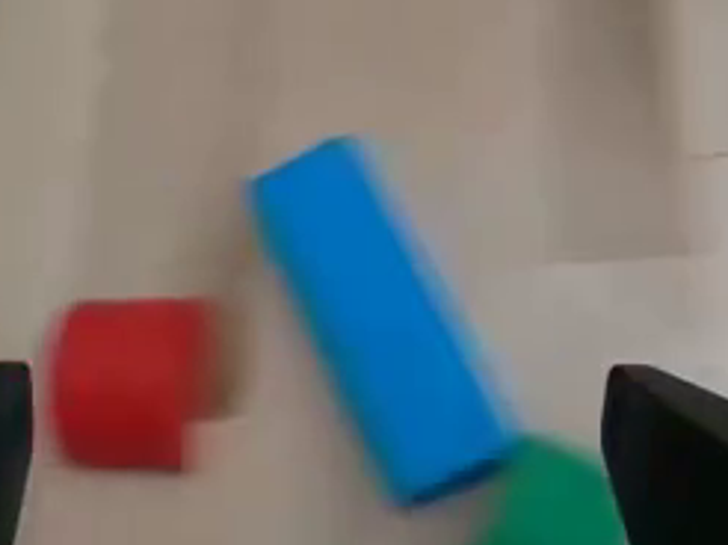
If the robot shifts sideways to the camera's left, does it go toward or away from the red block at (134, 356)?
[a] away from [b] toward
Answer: b
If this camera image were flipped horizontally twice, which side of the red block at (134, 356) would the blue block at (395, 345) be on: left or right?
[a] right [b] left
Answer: a
